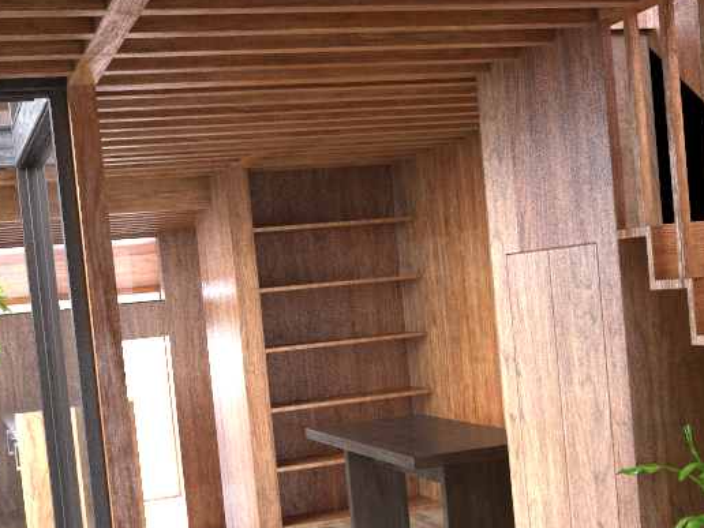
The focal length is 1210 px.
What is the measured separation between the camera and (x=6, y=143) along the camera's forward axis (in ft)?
20.8

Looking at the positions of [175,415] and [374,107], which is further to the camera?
[175,415]

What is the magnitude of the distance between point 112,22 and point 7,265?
21.2 ft

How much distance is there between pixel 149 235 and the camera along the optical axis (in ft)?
32.5

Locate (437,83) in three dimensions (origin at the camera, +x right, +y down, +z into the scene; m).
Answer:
(0.35, -0.74, 5.10)

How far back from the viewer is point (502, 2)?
3.74 m

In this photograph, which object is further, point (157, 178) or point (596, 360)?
point (157, 178)

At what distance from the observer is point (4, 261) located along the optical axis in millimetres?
9568

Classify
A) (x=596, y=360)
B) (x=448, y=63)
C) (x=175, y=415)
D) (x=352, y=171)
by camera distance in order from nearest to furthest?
(x=596, y=360) < (x=448, y=63) < (x=352, y=171) < (x=175, y=415)

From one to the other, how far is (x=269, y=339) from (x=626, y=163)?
3360 mm

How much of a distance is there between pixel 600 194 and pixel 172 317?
6217 mm

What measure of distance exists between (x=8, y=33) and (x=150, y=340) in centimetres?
869

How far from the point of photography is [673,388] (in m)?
4.14

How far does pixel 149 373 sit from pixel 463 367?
17.6 ft

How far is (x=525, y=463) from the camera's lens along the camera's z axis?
4863 mm

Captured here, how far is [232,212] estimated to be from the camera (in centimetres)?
754

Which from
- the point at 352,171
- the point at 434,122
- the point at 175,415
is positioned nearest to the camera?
the point at 434,122

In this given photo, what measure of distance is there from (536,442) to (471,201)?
2.61 metres

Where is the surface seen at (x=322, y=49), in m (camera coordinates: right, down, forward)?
(-0.10, -0.72, 4.16)

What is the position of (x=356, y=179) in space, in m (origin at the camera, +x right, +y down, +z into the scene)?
(0.03, -0.57, 8.23)

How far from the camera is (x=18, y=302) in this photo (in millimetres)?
9582

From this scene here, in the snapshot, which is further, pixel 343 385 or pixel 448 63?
pixel 343 385

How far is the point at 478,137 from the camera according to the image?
6.99 meters
